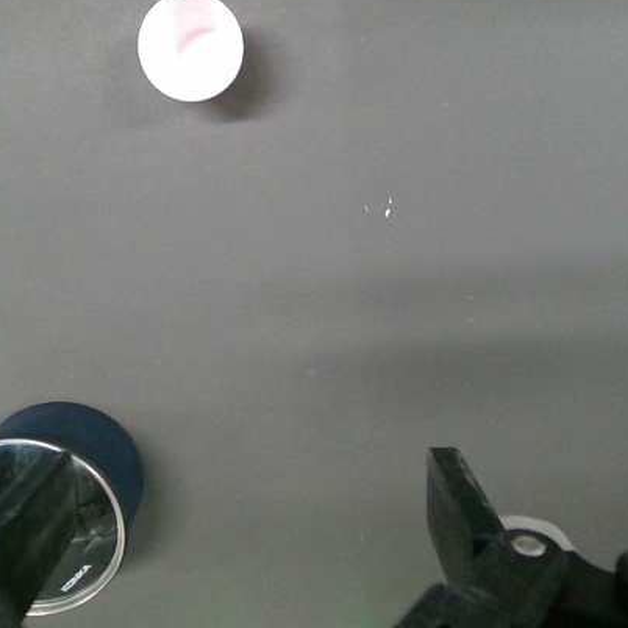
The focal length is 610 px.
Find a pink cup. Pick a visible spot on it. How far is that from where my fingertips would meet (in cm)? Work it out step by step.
Where the fingertips would meet: pixel (252, 488), depth ≈ 16.4 cm
Pink cup: pixel (191, 46), depth ≈ 44.7 cm
Forward = object depth - fingertip depth = 44.7 - 16.4 = 28.3 cm
Right of the fingertips ≈ -6.3 cm
Down from the fingertips ≈ -22.0 cm
Distance = sqrt(forward^2 + right^2 + down^2) = sqrt(28.3^2 + (-6.3)^2 + (-22.0)^2) = 36.4 cm
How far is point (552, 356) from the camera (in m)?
0.57
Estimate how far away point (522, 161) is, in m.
0.53
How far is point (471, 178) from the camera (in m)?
0.53
